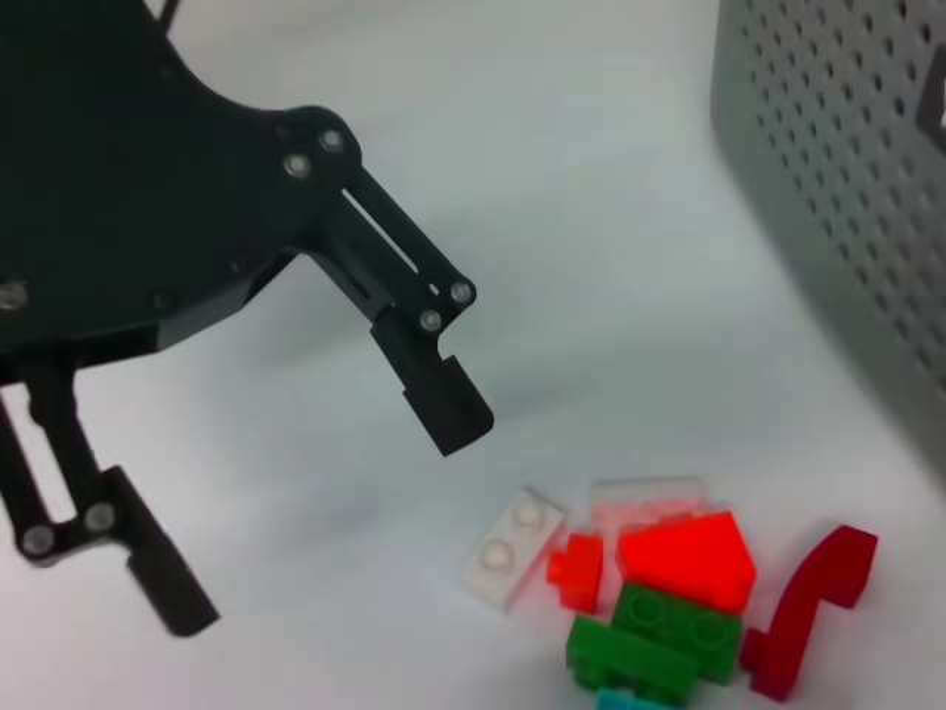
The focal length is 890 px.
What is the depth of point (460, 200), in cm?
34.1
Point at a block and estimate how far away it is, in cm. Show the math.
Pixel: (518, 543)
Opposite edges: (478, 596), (546, 501)
Apparent span = sqrt((546 - 478)**2 + (596 - 501)**2) = 117 px
Actual span ~ 3.3 cm
Distance = focal length * actual span / apparent span = 890 * 3.3 / 117 = 25.1 cm
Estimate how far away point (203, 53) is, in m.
0.411
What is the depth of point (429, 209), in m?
0.339
